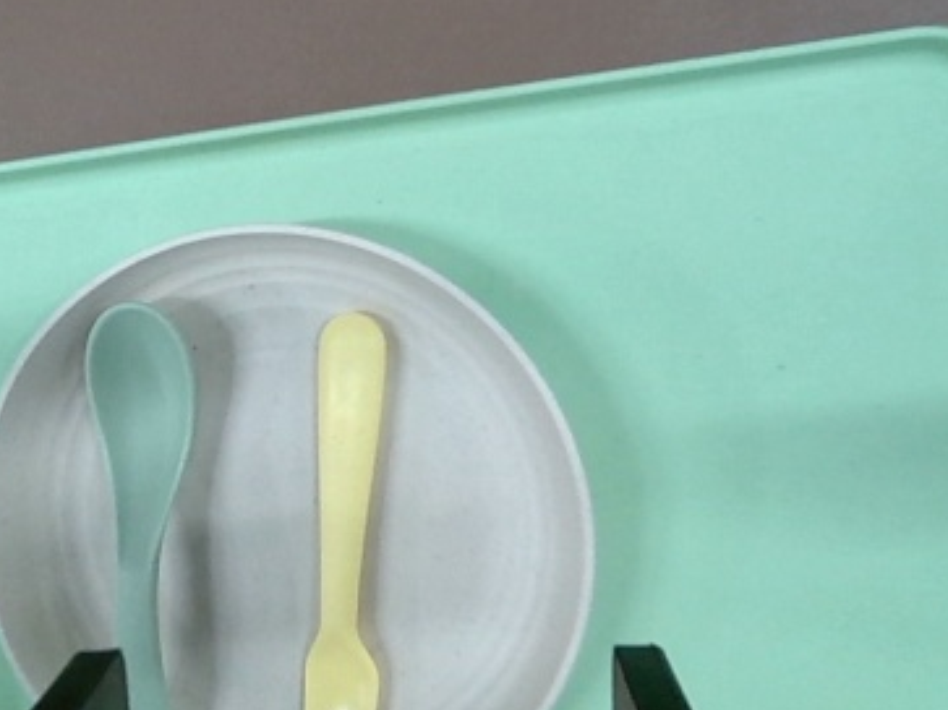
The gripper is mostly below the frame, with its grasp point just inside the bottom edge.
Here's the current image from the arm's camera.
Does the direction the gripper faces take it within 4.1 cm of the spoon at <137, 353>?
No.
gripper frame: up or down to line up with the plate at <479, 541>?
down
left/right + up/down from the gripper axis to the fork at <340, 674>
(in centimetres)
left by 1.9 and down by 7.8
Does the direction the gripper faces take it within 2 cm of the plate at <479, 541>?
No.
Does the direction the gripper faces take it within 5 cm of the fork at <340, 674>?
No.
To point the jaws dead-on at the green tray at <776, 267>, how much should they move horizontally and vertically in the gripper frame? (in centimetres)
right by 11.7 and up by 5.6
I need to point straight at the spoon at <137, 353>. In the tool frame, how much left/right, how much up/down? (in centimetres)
left by 8.5 and up by 2.7
